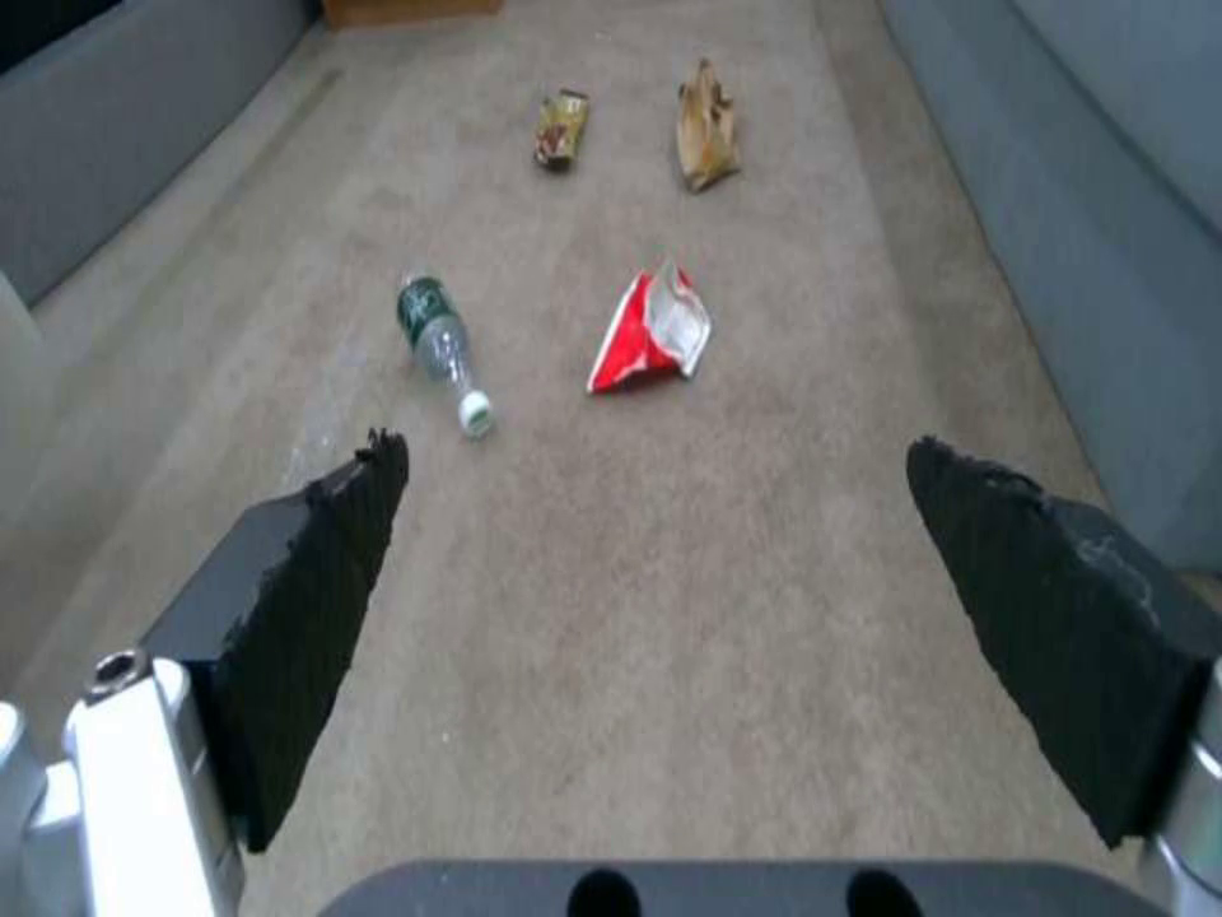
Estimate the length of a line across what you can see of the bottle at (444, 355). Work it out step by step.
True span ≈ 4.6 cm
Edge pixels: (424, 364), (468, 345)
Apparent span = √((468 - 424)² + (364 - 345)²) = 48 px
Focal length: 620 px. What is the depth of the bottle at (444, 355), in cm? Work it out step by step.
Depth = focal length × true span / apparent span = 620 × 4.6 / 48 = 59.4 cm
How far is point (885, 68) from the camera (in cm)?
101.5
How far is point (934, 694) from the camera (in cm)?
42.7
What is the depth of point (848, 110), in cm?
94.7
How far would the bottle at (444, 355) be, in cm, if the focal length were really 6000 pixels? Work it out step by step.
Depth = focal length × true span / apparent span = 6000 × 4.6 / 48 = 575.0 cm
